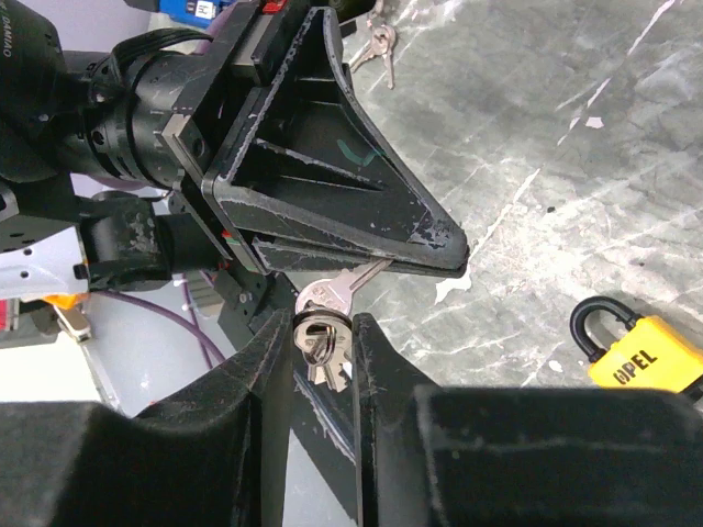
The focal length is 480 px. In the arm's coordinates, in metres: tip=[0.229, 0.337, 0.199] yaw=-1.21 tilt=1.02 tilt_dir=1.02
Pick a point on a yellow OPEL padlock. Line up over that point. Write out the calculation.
Yellow OPEL padlock: pixel (653, 359)
Going straight down, the gripper lands at: (327, 321)
Gap right in the picture ~ 0.055 m
Gap up in the picture ~ -0.039 m
Picture right, in the arm's axes = (cos(yaw), sin(yaw)) = (cos(-1.21), sin(-1.21)) = (0.353, -0.936)
Picture up, in the arm's axes = (-sin(yaw), cos(yaw)) = (0.936, 0.353)
Move = gap right * picture right + gap up * picture up = 0.055 * (0.353, -0.936) + (-0.039) * (0.936, 0.353) = (-0.017, -0.065) m
Target = tip + move = (0.229, 0.337) + (-0.017, -0.065) = (0.212, 0.272) m
Length of the move = sqrt((-0.017)**2 + (-0.065)**2) = 0.067 m
Lined up before the move (within 0.02 m)? 0.067 >= 0.02, so no
